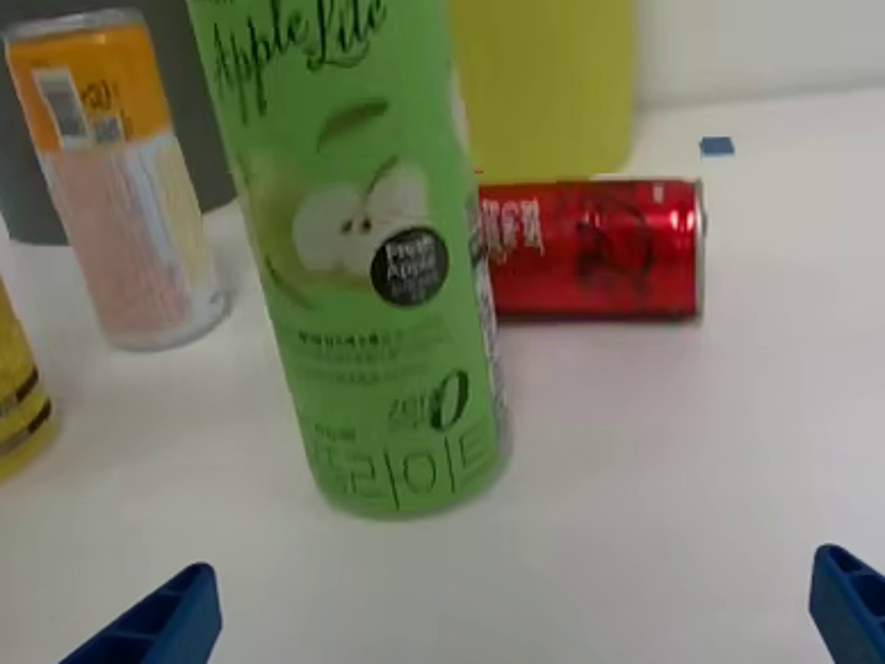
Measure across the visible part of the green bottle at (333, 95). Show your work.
True size ~ 5.8 cm
Edges: (217, 119), (452, 72)
Apparent size = sqrt((452 - 217)**2 + (119 - 72)**2) = 240 px
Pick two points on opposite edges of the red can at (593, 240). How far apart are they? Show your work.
True size ~ 5.2 cm
Edges: (593, 181), (593, 316)
Apparent size = 316 - 181 = 135 px
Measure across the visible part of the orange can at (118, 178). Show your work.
True size ~ 5.2 cm
Edges: (54, 197), (183, 159)
Apparent size = sqrt((183 - 54)**2 + (197 - 159)**2) = 134 px
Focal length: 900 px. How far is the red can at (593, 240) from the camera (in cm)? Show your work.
Distance from the camera = focal length * true size / apparent size = 900 * 5.2 / 135 = 34.7 cm
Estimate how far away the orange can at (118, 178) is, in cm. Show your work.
Distance from the camera = focal length * true size / apparent size = 900 * 5.2 / 134 = 34.9 cm
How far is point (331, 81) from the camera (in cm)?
20.2
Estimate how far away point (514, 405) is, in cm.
31.5
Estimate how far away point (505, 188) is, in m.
0.36
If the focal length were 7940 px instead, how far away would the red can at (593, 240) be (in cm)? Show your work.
Distance from the camera = focal length * true size / apparent size = 7940 * 5.2 / 135 = 305.8 cm
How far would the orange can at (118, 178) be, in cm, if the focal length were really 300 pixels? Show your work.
Distance from the camera = focal length * true size / apparent size = 300 * 5.2 / 134 = 11.6 cm
